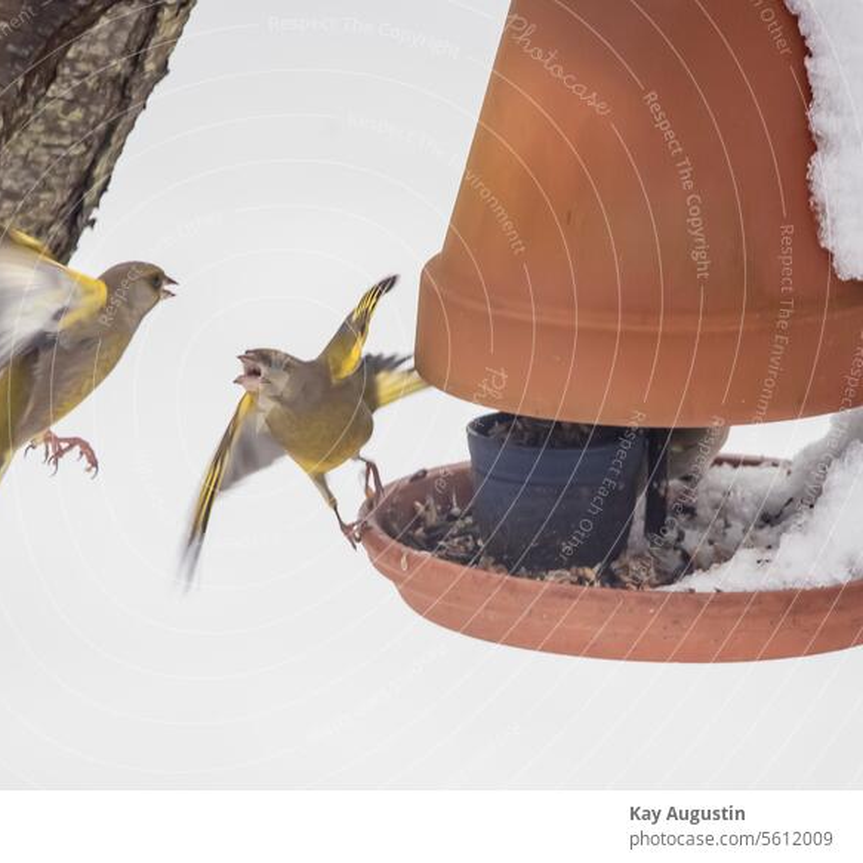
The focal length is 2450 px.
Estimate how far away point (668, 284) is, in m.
1.016
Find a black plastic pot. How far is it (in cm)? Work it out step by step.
Pixel: (554, 495)
Endpoints: (474, 492), (635, 498)
Span in pixels = √((635 - 474)² + (498 - 492)²) = 161 px
Physical span ≈ 7.3 cm
Depth = focal length × physical span / span in pixels = 2450 × 7.3 / 161 = 111.1 cm
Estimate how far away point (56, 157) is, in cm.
118.1
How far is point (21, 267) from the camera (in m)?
1.108
